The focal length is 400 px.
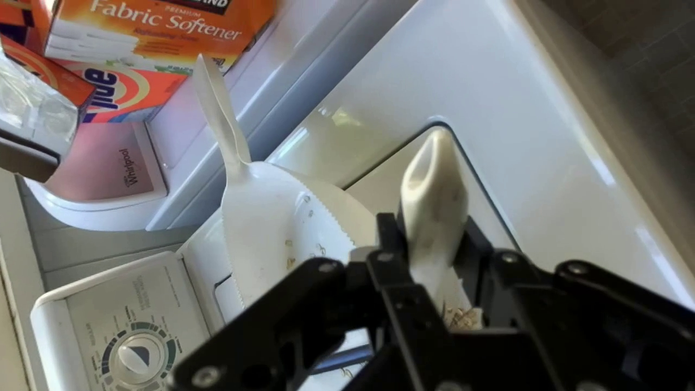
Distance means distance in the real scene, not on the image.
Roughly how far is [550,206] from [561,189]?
14mm

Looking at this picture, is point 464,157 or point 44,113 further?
point 44,113

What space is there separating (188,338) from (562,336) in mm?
588

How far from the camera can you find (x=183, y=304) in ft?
1.93

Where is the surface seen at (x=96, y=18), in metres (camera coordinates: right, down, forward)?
(-0.216, -0.152, 0.338)

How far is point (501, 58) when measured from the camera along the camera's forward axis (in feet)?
0.91

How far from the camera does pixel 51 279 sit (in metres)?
0.76

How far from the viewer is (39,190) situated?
0.60 meters

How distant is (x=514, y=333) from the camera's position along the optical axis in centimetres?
9.5

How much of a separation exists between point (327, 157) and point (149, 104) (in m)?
0.35

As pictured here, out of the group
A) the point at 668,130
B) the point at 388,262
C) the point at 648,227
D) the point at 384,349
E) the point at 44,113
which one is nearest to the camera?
the point at 384,349

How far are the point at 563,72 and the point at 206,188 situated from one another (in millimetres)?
540

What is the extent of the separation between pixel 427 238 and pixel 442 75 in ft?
0.66

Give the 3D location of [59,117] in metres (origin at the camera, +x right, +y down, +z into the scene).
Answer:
(-0.328, -0.090, 0.449)

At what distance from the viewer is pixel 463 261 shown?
0.15 meters

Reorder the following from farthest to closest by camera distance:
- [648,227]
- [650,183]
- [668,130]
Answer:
[668,130] → [650,183] → [648,227]

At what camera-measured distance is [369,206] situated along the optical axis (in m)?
0.38

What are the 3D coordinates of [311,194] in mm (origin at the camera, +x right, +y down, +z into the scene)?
(-32, -2, 328)

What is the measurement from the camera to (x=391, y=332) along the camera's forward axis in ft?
0.30

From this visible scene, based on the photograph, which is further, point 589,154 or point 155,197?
point 155,197

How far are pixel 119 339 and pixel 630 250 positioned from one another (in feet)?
1.96

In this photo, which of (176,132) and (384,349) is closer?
(384,349)

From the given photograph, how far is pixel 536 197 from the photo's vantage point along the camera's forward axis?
0.905 ft
